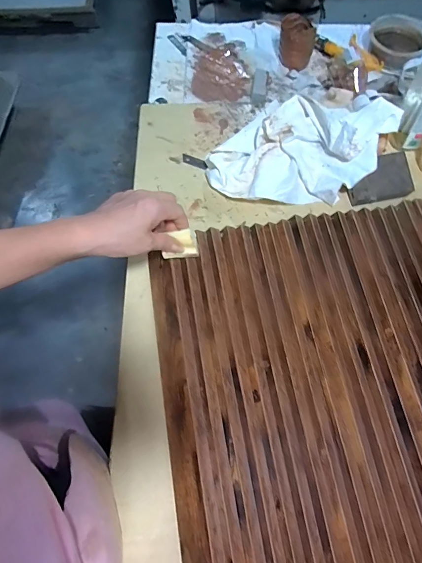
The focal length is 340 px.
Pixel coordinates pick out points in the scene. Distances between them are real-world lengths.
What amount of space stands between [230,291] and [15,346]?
52.29 inches

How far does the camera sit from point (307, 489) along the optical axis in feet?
1.137

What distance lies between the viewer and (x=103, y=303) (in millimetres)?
1503

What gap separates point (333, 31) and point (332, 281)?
67.2cm

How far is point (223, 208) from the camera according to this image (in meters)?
0.571

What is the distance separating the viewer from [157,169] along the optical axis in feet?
2.048

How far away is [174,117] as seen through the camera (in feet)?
2.211

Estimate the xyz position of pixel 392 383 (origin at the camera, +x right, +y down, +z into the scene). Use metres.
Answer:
(0.223, 0.125, 0.385)

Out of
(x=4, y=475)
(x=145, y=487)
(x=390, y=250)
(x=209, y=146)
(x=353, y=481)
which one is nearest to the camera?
(x=4, y=475)

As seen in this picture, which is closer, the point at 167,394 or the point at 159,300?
the point at 167,394

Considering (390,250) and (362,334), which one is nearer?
(362,334)

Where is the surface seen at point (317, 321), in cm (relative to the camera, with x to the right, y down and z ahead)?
(13.8, 5.3, 42.1)

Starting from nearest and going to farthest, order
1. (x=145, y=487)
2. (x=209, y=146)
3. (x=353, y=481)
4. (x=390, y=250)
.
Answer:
1. (x=353, y=481)
2. (x=145, y=487)
3. (x=390, y=250)
4. (x=209, y=146)

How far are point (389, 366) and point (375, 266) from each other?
0.138 meters

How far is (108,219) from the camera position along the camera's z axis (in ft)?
1.280

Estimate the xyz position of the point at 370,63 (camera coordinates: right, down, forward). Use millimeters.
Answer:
(341, -461, 719)

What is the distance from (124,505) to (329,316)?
34.6 cm

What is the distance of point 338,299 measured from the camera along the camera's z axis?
0.433 m

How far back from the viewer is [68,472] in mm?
343

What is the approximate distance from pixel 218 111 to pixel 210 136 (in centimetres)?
6.7

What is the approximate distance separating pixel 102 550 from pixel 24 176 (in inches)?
83.12

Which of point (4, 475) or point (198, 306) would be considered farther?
point (198, 306)

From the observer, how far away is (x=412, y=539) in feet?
1.040
